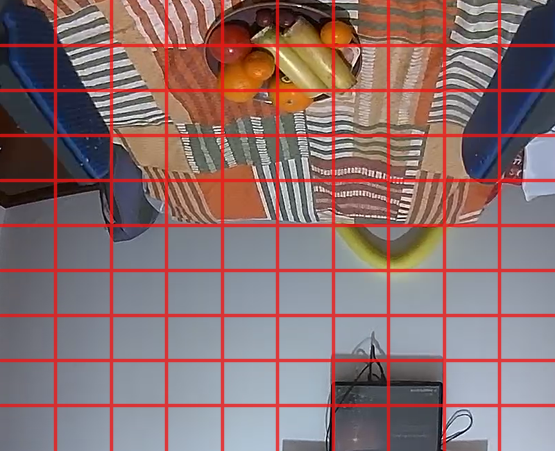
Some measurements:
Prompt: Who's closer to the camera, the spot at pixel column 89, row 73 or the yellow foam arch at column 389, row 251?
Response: the spot at pixel column 89, row 73

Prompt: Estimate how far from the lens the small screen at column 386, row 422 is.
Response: about 1286mm

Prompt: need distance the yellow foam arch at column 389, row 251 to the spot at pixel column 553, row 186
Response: about 735mm

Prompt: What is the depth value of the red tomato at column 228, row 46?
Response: about 457mm

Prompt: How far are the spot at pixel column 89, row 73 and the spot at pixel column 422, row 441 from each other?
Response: about 1388mm

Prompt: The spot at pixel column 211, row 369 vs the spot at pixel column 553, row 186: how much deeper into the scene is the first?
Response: about 650mm

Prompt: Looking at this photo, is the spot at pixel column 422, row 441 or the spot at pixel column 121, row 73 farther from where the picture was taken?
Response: the spot at pixel column 422, row 441

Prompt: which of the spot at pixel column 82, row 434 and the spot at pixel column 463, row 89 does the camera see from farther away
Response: the spot at pixel column 82, row 434

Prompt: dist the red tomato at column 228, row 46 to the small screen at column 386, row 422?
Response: about 1266mm

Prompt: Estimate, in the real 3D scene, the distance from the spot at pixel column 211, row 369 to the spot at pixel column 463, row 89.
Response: about 1366mm

